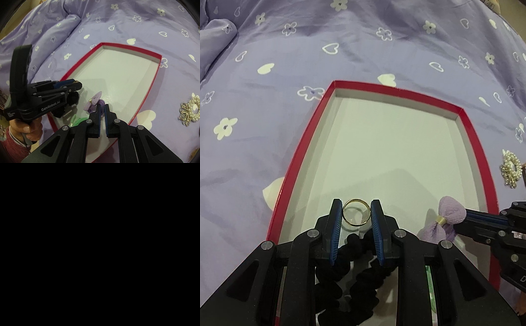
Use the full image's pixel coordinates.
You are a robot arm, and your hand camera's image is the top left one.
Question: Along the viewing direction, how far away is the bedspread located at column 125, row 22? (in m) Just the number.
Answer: 0.255

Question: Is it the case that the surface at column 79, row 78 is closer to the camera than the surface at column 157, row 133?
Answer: no

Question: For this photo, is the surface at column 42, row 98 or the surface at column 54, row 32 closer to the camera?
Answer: surface at column 42, row 98

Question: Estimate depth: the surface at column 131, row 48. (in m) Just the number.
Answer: 0.191

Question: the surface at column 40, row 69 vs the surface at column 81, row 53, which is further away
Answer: surface at column 40, row 69

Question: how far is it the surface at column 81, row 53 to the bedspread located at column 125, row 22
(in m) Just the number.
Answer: 0.252

